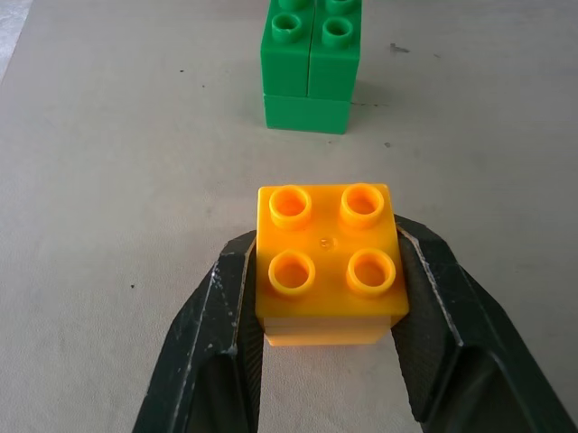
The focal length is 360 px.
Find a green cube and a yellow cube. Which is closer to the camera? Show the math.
Green cube: at (309, 63), depth: about 11.4 cm
Yellow cube: at (327, 262), depth: about 8.0 cm
Depths: 8.0 < 11.4
Closer to the camera: yellow cube
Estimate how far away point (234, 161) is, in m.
0.14
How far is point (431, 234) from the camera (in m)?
0.08
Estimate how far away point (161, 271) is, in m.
0.12
